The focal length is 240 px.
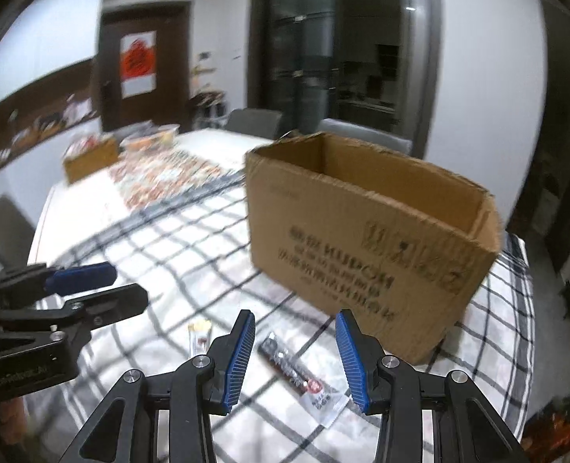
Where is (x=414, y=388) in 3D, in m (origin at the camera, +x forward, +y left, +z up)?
(0.057, -0.041, -0.050)

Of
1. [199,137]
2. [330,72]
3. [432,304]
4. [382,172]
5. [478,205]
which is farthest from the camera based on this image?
[330,72]

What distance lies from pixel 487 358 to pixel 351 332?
24.5cm

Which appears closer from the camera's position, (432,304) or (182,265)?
(432,304)

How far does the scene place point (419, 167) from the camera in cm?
24.4

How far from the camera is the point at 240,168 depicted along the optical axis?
2.080ft

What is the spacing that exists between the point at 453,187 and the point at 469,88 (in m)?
1.153

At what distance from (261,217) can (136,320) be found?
189mm

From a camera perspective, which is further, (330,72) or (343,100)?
(343,100)

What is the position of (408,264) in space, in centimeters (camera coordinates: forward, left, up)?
(15.3, -8.6, -2.2)

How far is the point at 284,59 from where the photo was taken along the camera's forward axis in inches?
63.61

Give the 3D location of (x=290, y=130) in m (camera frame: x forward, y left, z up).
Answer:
(1.922, -0.037, 0.853)

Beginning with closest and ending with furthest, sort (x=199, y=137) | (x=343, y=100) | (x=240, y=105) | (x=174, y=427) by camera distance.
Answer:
(x=174, y=427) < (x=199, y=137) < (x=240, y=105) < (x=343, y=100)

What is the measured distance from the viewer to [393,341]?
7.69 inches

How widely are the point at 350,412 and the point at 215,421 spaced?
0.382 ft

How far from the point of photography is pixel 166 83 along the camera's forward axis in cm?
187.8

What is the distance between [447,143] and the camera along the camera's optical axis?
1.024m

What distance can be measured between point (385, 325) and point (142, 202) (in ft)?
1.746

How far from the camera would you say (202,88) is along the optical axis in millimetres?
2080

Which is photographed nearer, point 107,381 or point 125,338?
point 107,381

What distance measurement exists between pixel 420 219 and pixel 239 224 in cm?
30.9

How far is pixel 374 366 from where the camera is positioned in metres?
0.072

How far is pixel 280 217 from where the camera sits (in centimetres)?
22.6
